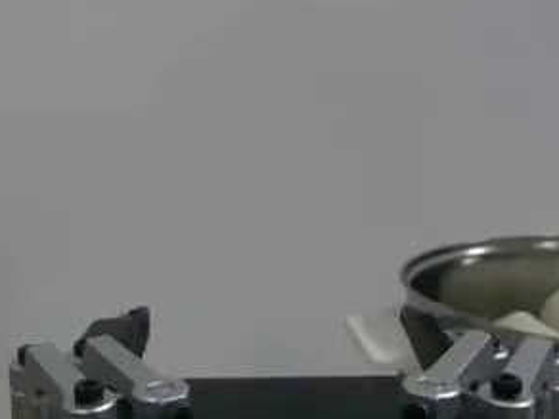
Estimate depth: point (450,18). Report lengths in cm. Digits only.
66.9
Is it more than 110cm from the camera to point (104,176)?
No
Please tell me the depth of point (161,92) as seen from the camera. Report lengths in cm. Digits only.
66.1
